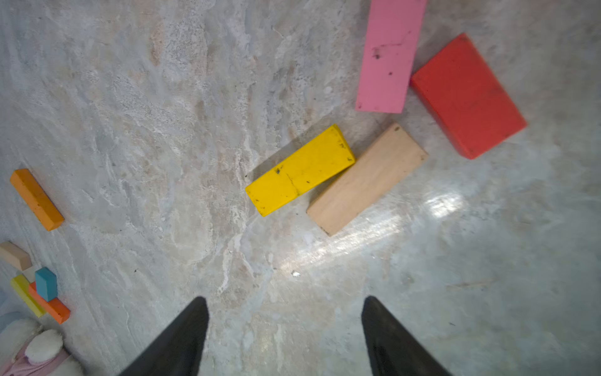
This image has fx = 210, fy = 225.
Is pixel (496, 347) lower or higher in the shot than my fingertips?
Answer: lower
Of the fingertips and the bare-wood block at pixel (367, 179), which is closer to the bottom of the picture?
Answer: the fingertips
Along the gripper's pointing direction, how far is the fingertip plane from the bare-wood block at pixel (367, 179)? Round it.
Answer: 8 centimetres
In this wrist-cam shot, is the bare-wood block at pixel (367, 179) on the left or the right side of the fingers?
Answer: right
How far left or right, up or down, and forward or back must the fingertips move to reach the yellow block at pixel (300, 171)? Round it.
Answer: right 1 centimetre, up 2 centimetres and forward 9 centimetres
